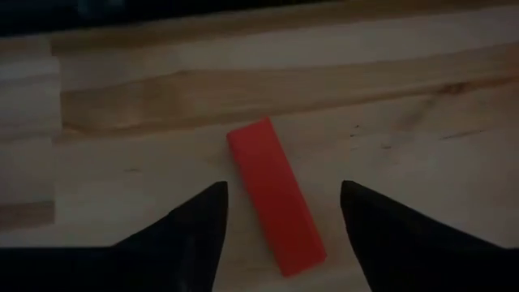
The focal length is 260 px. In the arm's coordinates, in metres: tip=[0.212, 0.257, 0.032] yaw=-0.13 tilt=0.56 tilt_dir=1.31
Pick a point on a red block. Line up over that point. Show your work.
Red block: pixel (276, 195)
Spot straight below the gripper: (276, 195)
Error right in the image ≈ 0.000 m
Error up in the image ≈ 0.001 m
Image right, in the arm's axes = (cos(yaw), sin(yaw)) = (cos(-0.13), sin(-0.13)) = (0.992, -0.130)
Image up, in the arm's axes = (-sin(yaw), cos(yaw)) = (0.130, 0.992)
Move = error right · image right + error up · image up = 0.000 · (0.992, -0.130) + 0.001 · (0.130, 0.992) = (0.000, 0.001) m
New position = tip + move = (0.212, 0.257) + (0.000, 0.001) = (0.212, 0.258) m
Length of the move = √(0.000² + 0.001²) = 0.001 m
Lined up already (within 0.02 m)? 0.001 < 0.02, so yes
